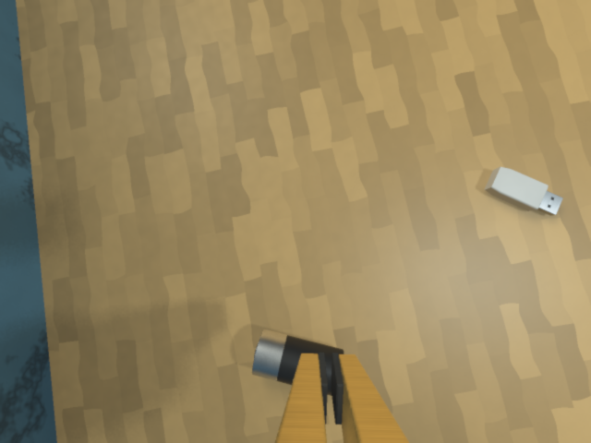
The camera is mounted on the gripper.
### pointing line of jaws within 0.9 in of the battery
nope

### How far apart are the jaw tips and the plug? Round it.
7 in

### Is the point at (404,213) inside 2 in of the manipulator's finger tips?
nope

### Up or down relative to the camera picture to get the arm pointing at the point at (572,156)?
up

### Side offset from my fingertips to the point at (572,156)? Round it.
right by 7 in

